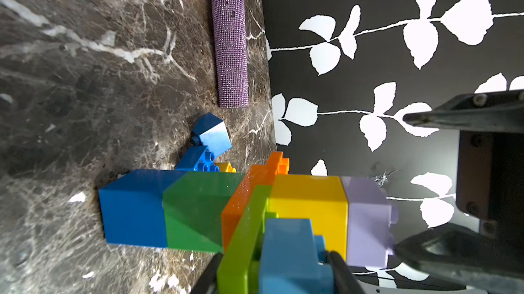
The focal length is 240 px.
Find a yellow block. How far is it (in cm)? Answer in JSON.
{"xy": [305, 197], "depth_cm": 11.6}
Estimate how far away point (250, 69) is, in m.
0.448
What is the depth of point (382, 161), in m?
0.650
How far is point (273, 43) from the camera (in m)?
0.655
